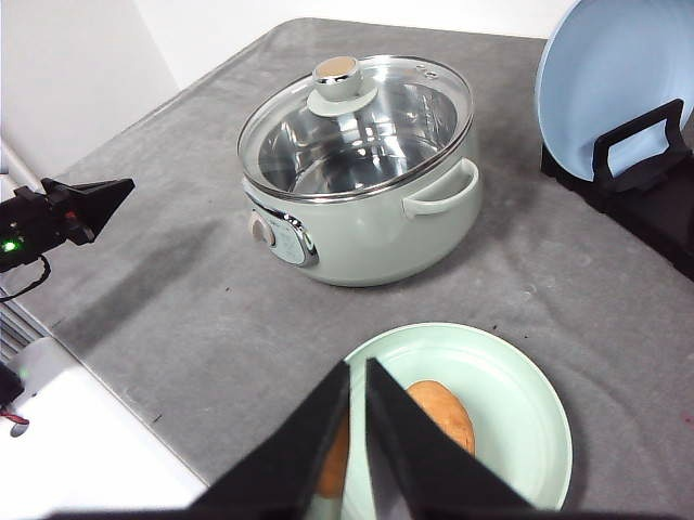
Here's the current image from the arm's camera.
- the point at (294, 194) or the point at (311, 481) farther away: point at (294, 194)
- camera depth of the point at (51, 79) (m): 1.348
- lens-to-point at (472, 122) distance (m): 0.458
